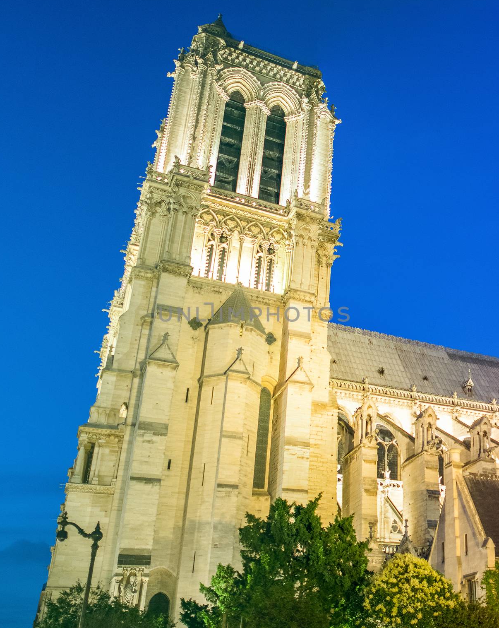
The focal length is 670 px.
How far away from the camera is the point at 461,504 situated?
26.6 meters

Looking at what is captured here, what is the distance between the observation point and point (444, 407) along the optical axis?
150ft

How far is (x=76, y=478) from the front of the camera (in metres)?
31.7

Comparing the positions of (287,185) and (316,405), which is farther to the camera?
(287,185)

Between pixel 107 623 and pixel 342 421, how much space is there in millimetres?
21431

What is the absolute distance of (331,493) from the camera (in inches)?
1350

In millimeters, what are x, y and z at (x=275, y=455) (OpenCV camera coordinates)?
(1315, 7215, 34139)

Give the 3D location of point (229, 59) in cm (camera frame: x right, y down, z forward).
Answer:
(-131, -1698, 4480)

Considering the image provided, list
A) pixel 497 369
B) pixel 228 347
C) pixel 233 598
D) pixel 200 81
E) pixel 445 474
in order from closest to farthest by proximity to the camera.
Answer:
pixel 233 598, pixel 445 474, pixel 228 347, pixel 200 81, pixel 497 369

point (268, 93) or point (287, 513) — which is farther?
point (268, 93)

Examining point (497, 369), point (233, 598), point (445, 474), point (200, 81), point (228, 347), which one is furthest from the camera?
point (497, 369)

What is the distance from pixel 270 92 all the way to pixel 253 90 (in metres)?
1.26

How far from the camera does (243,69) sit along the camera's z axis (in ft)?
147

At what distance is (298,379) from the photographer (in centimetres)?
3428

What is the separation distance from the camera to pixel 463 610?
20.6m

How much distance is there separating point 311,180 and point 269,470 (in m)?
18.4

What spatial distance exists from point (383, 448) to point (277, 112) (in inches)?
920

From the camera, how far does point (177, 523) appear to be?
31.4 m

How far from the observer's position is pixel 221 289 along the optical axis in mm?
37192

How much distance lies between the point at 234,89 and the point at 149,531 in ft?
95.6

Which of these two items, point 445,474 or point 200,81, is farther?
point 200,81

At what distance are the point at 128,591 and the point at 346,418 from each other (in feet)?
61.5

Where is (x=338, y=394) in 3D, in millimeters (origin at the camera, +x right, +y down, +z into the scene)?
(5725, 5153, 43081)
